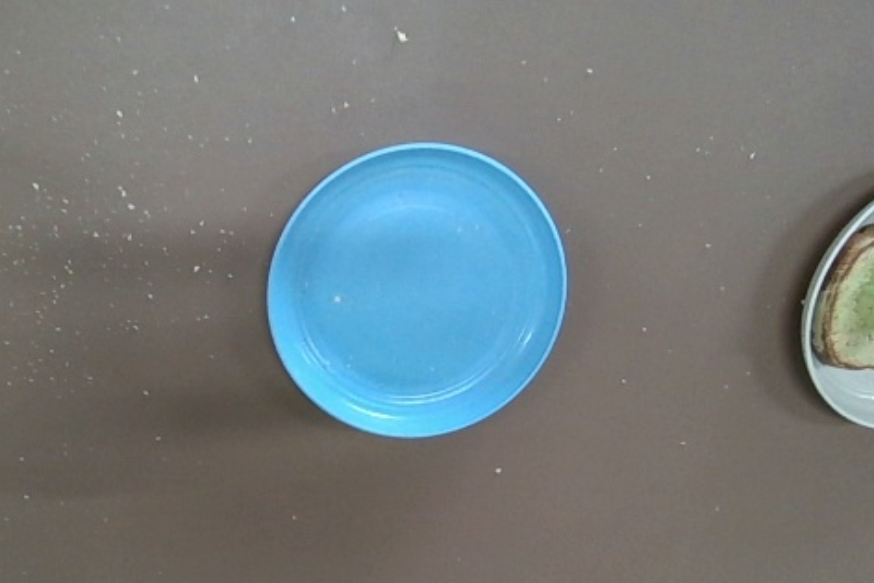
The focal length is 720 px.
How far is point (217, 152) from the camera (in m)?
0.45
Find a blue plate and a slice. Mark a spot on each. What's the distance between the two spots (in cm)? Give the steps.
Blue plate: at (415, 297), depth: about 49.1 cm
Slice: at (869, 304), depth: about 49.2 cm
Offset in the image plane: about 31.5 cm
Depth offset = 49.2 - 49.1 = 0.1 cm
Distance = sqrt(offset in the image plane^2 + depth offset^2) = sqrt(31.5^2 + 0.1^2) = 31.5 cm
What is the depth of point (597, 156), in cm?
47.5
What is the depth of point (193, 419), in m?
0.52
